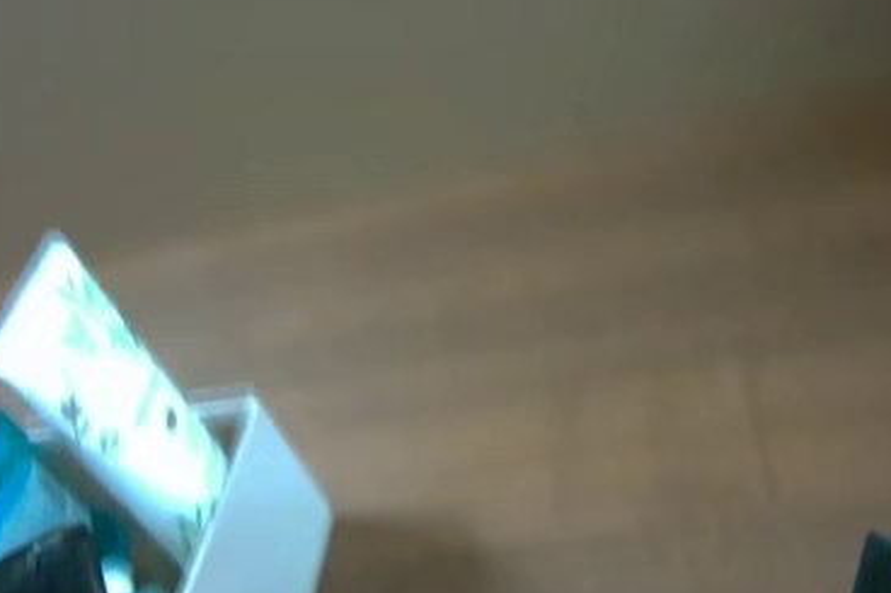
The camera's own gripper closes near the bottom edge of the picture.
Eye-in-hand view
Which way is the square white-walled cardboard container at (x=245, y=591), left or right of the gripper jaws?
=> left
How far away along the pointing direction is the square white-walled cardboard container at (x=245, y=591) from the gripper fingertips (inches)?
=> 7.5 inches
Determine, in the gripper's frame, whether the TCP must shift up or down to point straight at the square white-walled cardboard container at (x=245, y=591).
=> down
